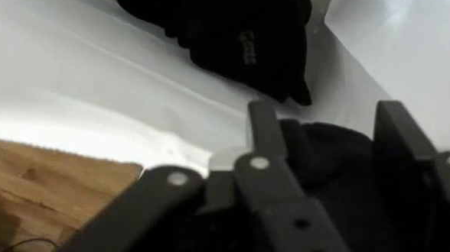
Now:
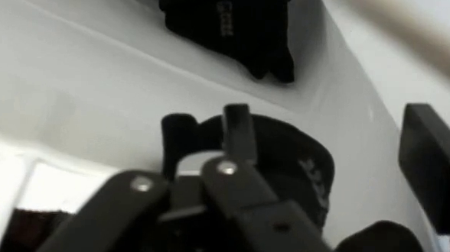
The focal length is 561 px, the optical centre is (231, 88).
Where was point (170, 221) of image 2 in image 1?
on the gripper
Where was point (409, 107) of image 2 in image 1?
moved
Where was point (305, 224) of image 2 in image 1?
on the gripper
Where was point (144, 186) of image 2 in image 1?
on the gripper
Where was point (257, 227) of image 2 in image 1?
on the gripper
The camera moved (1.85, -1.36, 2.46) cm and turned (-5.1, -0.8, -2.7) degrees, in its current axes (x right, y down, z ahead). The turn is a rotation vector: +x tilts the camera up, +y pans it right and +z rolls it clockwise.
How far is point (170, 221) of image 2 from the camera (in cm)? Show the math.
In image 1: it moves with the camera, so can't triangulate
Depth by eye: about 11.5 cm
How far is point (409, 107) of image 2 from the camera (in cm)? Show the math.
In image 1: it moved, so can't triangulate
Depth by eye: about 16.2 cm
